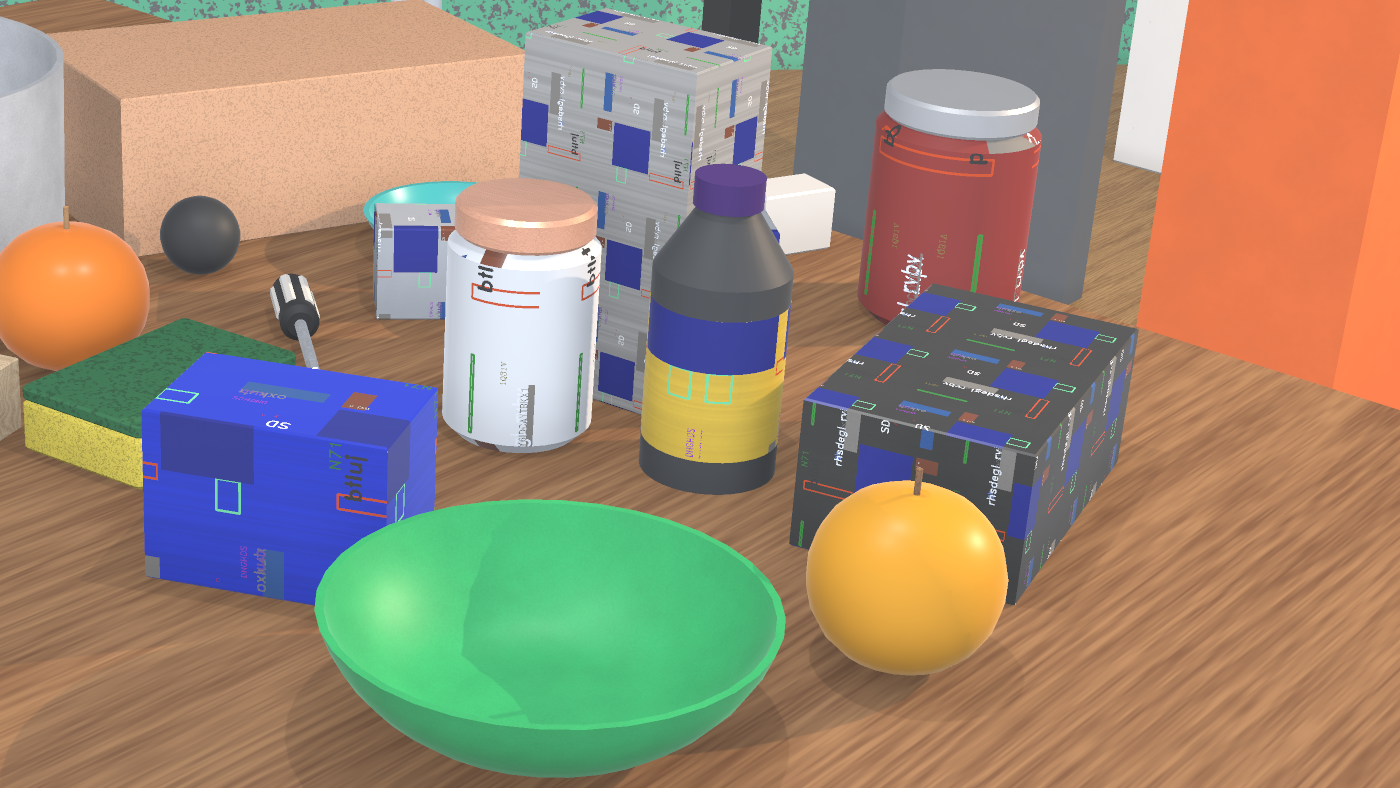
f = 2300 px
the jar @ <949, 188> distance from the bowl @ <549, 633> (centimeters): 38.1
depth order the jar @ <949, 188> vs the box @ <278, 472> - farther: jar
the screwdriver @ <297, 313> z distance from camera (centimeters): 109.2
